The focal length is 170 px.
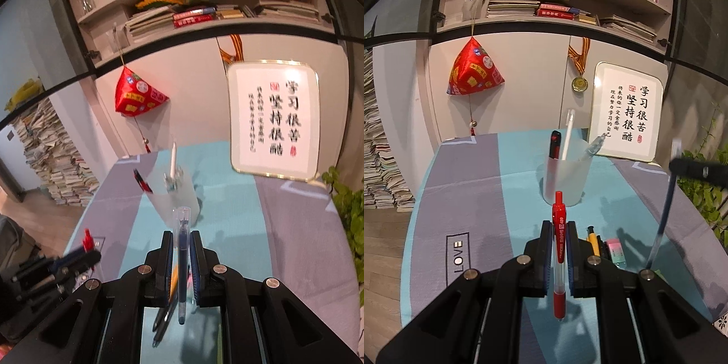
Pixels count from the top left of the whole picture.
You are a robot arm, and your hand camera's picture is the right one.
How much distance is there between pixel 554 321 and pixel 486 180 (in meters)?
0.26

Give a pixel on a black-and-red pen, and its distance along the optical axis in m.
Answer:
(554, 145), 0.205 m

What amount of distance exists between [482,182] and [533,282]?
27.3 centimetres

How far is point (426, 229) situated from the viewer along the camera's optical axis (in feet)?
0.73

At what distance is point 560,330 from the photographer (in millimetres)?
140

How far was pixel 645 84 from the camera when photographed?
0.33 metres

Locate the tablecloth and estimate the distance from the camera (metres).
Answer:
(470, 179), 0.314 metres

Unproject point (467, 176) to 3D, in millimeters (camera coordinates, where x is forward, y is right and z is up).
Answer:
(319, -158, 10)

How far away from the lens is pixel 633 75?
33.1cm

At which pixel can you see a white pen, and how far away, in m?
(568, 134), 0.253 m

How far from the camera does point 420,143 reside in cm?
54.3

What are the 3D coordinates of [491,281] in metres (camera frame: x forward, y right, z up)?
(0.067, -0.026, -0.046)

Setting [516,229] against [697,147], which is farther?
[697,147]

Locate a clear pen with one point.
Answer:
[592, 148]

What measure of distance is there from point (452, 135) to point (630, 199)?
0.68 m

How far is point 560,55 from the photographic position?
49.9 centimetres

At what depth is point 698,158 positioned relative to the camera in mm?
449

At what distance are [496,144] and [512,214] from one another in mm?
216

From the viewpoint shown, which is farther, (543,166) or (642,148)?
(642,148)

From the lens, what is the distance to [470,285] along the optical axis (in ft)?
0.20

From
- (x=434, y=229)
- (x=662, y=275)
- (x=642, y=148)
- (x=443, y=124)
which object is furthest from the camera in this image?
(x=443, y=124)
